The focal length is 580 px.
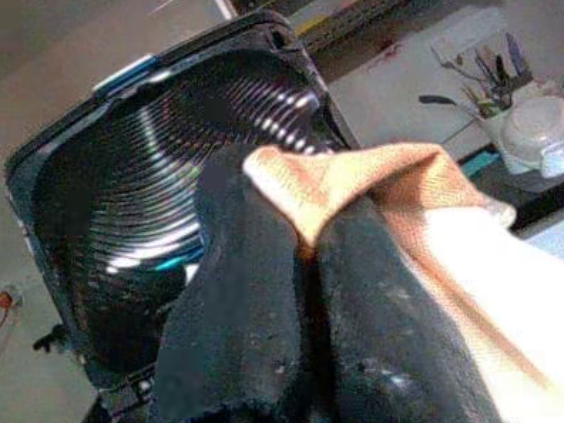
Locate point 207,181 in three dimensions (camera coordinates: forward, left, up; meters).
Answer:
(0.088, 0.012, 0.005)

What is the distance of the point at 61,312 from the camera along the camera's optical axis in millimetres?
889

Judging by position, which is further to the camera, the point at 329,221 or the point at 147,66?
the point at 147,66

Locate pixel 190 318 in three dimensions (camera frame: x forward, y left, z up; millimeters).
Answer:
(65, 10, -12)

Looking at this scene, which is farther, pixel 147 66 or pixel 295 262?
pixel 147 66

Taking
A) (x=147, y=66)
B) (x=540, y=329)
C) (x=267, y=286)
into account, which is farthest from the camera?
(x=147, y=66)

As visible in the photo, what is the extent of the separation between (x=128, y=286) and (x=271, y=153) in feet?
2.656

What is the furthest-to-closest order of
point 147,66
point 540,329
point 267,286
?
point 147,66 > point 540,329 > point 267,286

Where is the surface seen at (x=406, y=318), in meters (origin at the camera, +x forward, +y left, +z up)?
(0.064, -0.013, -0.011)

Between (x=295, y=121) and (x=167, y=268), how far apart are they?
0.284m

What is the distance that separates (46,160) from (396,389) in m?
0.871

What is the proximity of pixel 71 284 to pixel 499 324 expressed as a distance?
86.0 centimetres

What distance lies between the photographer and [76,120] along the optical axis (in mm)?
837

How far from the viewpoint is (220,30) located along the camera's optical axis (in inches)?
31.65

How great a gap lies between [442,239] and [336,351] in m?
0.044

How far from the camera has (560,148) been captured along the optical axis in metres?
1.174

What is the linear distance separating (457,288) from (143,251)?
0.785 meters

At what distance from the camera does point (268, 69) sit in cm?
81.9

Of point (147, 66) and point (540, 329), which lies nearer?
point (540, 329)

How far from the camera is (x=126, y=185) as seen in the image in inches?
33.44

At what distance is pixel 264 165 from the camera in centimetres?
8.4

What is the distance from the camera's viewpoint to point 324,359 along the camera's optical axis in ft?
0.218

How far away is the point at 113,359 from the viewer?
2.896 ft
